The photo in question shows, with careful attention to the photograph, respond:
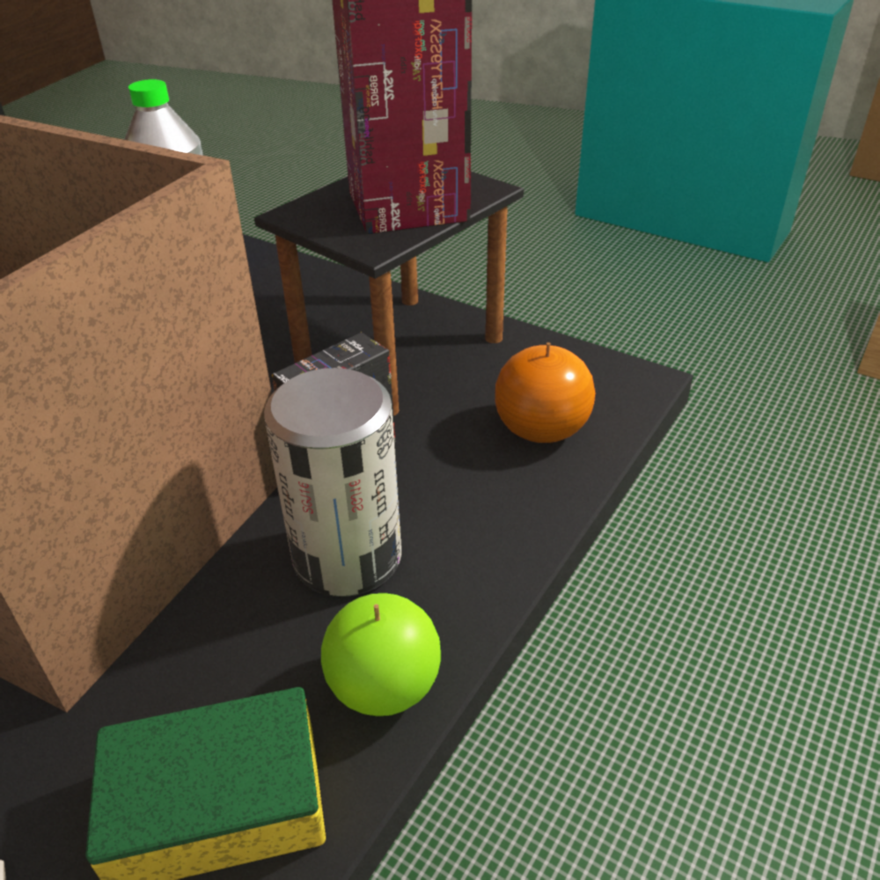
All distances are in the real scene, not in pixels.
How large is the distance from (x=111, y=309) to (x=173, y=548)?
15.4 centimetres

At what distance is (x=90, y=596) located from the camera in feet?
1.400

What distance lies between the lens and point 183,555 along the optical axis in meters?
0.489

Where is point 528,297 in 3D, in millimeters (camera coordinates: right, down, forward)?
(251, -404, 2380)

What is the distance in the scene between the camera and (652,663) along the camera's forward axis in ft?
4.734

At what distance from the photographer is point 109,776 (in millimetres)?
370

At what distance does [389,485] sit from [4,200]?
0.304 m

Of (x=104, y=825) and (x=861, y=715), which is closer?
(x=104, y=825)

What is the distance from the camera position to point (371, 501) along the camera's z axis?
44.7cm

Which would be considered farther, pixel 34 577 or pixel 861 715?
pixel 861 715

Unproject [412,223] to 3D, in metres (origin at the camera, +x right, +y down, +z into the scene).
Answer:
(-0.019, -0.146, 0.566)

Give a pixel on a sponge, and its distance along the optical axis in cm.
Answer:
(204, 789), 36.5 cm

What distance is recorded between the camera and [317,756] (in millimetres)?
414

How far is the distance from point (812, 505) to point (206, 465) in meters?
1.543

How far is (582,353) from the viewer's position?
2.225ft

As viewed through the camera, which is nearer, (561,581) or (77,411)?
(77,411)

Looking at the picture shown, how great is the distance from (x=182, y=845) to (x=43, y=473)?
6.77 inches

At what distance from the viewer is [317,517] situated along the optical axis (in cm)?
44.4
